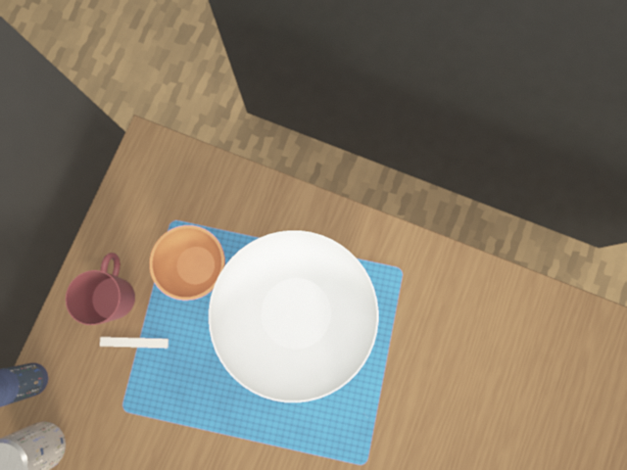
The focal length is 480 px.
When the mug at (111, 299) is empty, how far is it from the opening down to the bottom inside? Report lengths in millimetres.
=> 74mm
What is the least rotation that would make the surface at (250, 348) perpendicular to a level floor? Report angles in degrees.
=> 41 degrees
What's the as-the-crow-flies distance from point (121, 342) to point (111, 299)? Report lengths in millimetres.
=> 72mm
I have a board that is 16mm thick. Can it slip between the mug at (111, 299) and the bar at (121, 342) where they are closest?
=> yes
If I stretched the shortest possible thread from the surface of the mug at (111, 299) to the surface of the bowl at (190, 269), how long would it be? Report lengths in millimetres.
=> 47mm
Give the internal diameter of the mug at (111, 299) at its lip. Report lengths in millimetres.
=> 79mm
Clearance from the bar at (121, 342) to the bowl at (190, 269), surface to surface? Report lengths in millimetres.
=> 79mm
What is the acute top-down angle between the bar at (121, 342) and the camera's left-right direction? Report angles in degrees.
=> 2 degrees
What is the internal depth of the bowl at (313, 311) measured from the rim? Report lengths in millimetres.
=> 106mm
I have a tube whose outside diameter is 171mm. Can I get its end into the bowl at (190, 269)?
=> no
